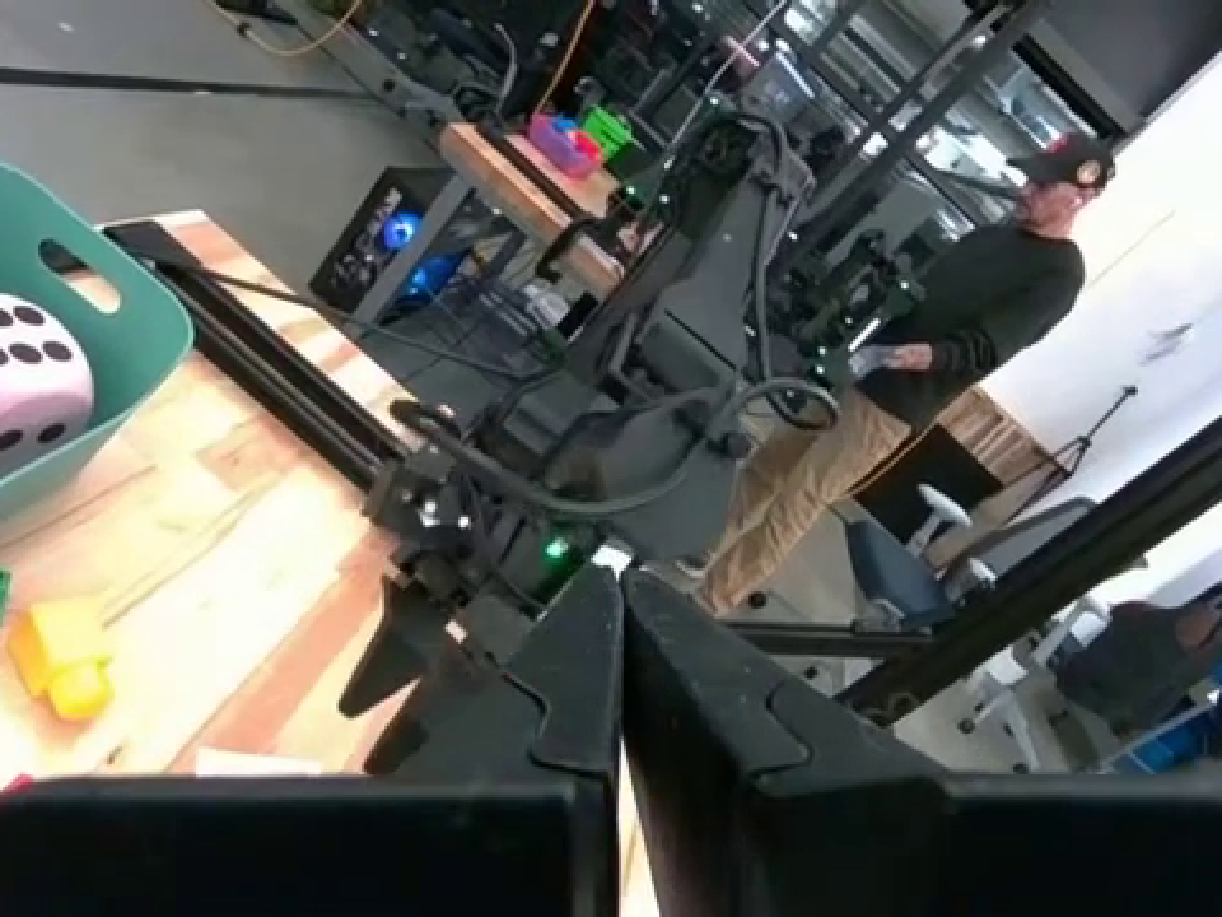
(1) How much length does the small yellow block have?
Solution: 6.0 centimetres.
